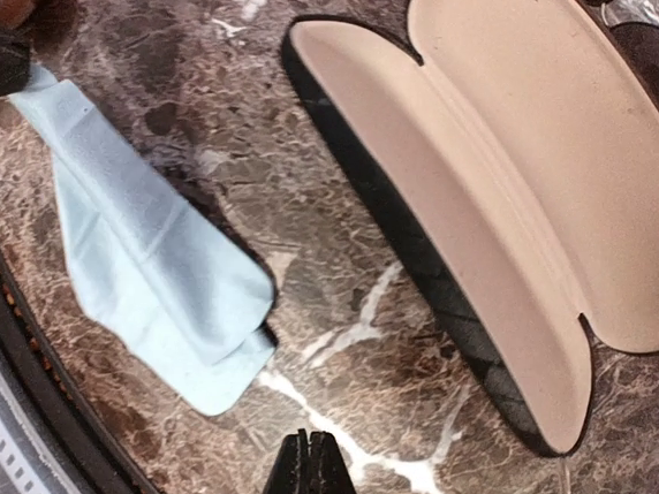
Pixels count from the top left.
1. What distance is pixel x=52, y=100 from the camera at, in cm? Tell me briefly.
The camera is separated from pixel x=52, y=100 by 9.8cm.
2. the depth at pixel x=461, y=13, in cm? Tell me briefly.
The distance between the lens and pixel x=461, y=13 is 11.9cm.
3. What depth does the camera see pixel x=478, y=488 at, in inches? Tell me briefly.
Pixel x=478, y=488 lies at roughly 5.4in from the camera.
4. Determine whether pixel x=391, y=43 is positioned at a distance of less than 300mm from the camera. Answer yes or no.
yes
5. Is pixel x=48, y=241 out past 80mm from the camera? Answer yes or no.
yes
